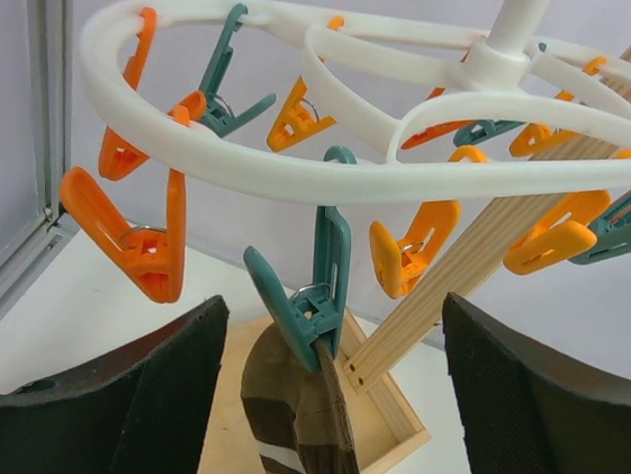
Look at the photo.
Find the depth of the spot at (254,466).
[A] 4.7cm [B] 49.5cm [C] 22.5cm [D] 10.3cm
B
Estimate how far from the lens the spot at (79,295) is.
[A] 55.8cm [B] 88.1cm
A
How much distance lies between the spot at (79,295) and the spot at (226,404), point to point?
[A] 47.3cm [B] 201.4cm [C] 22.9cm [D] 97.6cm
C
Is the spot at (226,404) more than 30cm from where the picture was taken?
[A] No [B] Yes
B
